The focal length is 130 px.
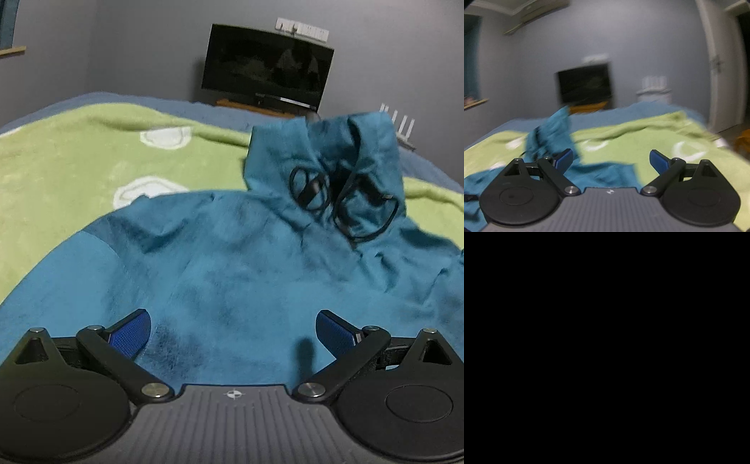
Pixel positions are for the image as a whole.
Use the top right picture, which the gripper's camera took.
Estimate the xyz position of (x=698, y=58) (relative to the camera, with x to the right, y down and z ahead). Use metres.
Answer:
(1.292, -0.908, 1.461)

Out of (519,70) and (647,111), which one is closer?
(647,111)

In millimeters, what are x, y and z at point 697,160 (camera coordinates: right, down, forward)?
(247, 112, 299)

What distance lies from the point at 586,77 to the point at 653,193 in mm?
1798

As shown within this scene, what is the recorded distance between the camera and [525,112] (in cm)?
218.6

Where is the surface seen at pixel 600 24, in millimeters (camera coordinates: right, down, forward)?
(-142, -1428, 1601)

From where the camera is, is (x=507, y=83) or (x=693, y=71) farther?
(x=507, y=83)

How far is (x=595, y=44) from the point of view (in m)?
1.712

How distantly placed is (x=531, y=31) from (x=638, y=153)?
2.696m

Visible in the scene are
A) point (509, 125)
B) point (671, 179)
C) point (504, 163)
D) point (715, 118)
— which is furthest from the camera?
point (715, 118)

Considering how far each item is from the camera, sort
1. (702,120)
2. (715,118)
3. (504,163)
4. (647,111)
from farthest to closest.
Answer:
(715,118)
(647,111)
(702,120)
(504,163)

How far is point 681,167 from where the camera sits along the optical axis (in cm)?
7.6

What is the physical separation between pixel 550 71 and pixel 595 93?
0.897 meters

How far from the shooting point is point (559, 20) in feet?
5.386

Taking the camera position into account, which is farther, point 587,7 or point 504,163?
point 587,7

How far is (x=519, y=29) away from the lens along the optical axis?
1.738m

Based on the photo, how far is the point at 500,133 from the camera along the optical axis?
2.189 feet

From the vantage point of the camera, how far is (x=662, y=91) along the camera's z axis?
1.630m

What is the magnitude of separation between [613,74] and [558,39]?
1.113 m

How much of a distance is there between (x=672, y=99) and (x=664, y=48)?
29.41 inches

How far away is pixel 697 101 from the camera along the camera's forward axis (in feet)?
5.400

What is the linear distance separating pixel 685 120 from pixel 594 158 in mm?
419

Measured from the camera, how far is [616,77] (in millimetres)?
1798
